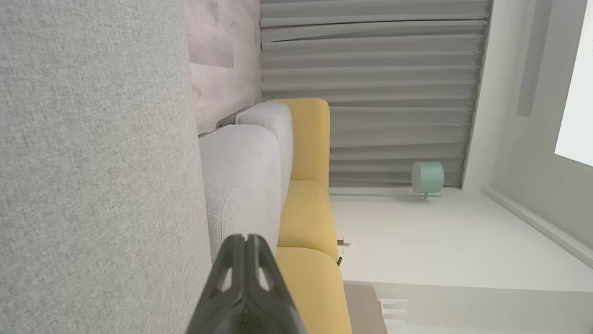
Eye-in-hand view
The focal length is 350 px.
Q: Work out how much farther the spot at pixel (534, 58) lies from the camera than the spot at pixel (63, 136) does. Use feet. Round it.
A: 10ft
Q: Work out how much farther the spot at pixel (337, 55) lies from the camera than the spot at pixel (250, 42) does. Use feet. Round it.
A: 2ft
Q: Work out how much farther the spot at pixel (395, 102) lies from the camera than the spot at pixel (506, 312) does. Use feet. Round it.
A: 5ft
